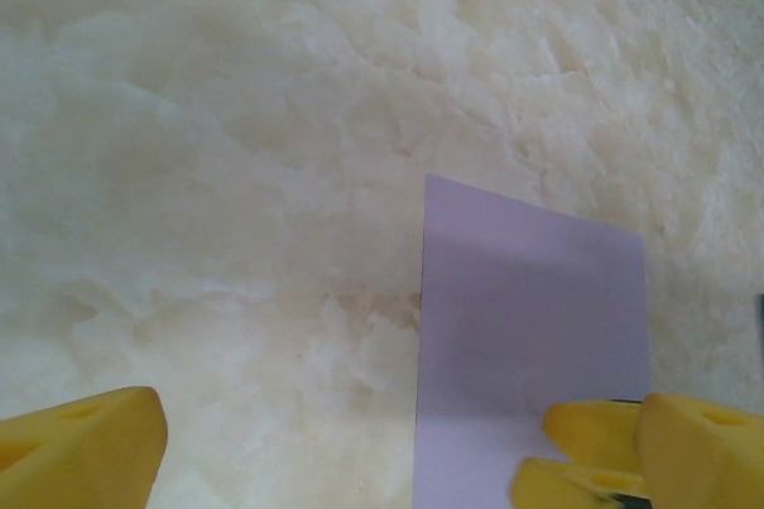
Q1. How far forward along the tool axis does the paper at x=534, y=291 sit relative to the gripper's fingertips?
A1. 16.4 cm

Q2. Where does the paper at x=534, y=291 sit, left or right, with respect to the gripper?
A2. right

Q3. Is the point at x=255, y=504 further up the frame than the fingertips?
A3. no

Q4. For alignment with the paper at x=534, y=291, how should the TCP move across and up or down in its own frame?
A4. right: 7.4 cm, down: 7.5 cm

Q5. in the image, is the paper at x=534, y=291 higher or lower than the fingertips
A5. higher

